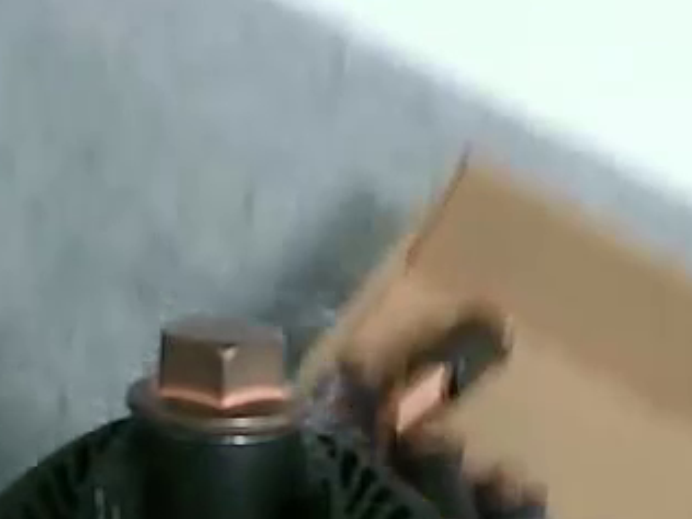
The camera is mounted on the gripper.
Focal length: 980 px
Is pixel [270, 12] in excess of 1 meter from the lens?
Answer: No.
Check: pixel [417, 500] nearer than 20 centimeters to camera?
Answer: Yes.
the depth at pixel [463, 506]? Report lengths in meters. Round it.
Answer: ~0.25 meters.
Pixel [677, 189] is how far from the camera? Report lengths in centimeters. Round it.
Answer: ~44 centimeters.
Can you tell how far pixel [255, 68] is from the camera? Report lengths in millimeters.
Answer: ~408 millimeters.
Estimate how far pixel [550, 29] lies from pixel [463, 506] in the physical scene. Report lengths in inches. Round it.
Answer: ~9 inches.
